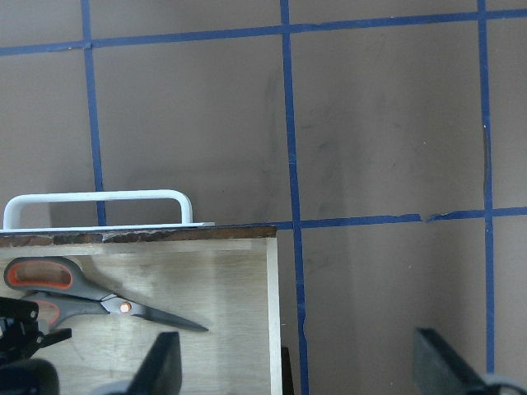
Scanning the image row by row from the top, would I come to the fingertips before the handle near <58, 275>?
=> no
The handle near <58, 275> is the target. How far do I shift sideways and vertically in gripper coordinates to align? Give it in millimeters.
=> left: 214 millimeters, down: 36 millimeters
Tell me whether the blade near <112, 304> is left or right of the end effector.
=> left
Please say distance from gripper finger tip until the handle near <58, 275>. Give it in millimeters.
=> about 301 millimeters
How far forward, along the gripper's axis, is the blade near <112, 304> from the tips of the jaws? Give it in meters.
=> about 0.203 meters
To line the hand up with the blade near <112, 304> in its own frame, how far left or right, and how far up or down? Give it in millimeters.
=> left: 160 millimeters, down: 64 millimeters
